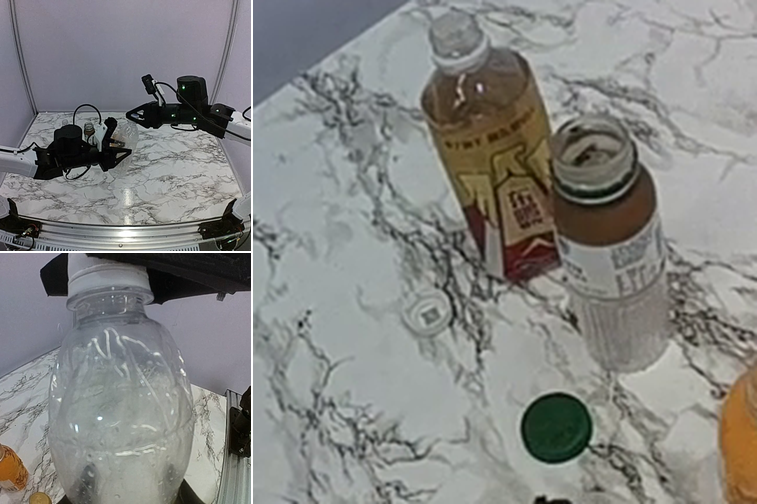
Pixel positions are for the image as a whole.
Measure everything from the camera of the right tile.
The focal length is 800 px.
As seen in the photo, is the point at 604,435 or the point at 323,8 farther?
the point at 323,8

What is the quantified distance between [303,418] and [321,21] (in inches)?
17.29

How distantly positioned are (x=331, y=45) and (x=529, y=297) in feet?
1.352

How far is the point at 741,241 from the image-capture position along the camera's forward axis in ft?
1.659

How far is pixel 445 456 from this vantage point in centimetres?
46.3

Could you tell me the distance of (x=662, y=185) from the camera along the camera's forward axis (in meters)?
0.548

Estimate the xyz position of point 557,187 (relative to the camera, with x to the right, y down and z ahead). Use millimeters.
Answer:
(24, -29, 365)

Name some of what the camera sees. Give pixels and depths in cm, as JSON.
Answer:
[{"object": "white label", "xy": [611, 239], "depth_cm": 37.1}, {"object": "red label", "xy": [492, 155], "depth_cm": 43.9}]

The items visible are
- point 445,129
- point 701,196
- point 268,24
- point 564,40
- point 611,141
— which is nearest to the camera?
point 611,141

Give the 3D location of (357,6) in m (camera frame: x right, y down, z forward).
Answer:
(-0.148, -0.251, 0.787)

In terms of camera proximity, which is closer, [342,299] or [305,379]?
[305,379]

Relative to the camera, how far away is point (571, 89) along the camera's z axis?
62.6 cm

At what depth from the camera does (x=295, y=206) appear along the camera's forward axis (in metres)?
0.618

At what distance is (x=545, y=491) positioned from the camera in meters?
0.438

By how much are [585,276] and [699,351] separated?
11.3cm

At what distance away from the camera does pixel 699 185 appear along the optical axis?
0.541 meters

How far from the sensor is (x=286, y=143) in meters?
0.670

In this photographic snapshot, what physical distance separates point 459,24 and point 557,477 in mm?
251
